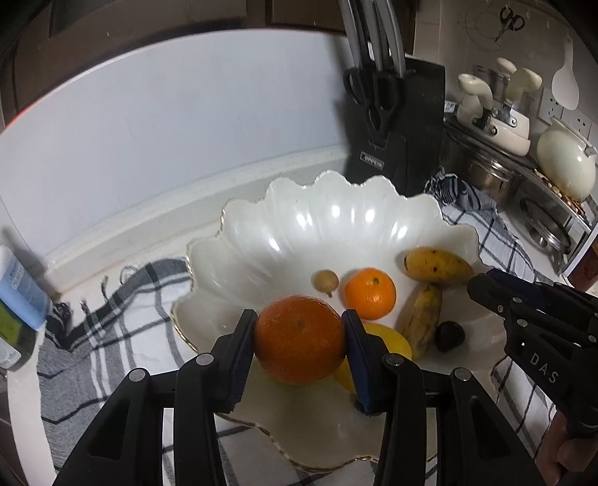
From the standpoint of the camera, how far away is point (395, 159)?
0.921 ft

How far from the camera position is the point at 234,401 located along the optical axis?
64 millimetres

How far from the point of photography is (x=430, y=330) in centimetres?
16.8

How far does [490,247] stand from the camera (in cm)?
28.8

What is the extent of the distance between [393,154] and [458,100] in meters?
0.325

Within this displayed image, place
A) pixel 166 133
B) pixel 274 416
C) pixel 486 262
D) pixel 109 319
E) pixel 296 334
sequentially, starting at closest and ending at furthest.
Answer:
pixel 296 334 → pixel 274 416 → pixel 109 319 → pixel 166 133 → pixel 486 262

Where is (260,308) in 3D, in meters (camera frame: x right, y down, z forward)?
(-0.036, 0.060, 0.210)

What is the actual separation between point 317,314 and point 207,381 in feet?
0.182

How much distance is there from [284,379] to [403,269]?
198 mm

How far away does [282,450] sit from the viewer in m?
0.085

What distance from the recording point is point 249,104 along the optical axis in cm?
25.3

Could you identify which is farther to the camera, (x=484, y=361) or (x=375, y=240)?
(x=375, y=240)

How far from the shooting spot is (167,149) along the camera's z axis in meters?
0.233

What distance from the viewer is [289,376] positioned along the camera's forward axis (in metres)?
0.091

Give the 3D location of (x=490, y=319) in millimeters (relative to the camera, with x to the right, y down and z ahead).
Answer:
(172, 66, 151)

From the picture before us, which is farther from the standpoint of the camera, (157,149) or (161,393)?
(157,149)

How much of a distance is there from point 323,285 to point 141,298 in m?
0.200

